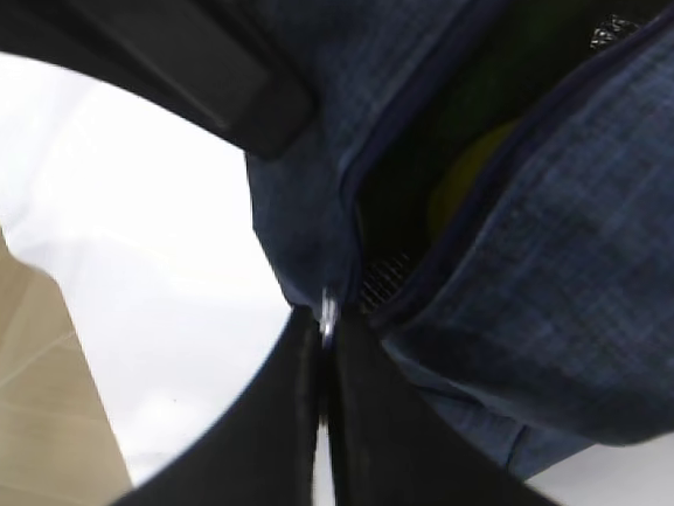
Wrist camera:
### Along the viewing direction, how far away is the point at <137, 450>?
0.310 metres.

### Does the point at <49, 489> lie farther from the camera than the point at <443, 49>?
Yes.

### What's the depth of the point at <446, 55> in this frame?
0.119 metres.

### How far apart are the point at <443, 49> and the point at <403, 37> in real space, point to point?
0.009 metres.

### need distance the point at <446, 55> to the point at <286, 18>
0.041 metres.

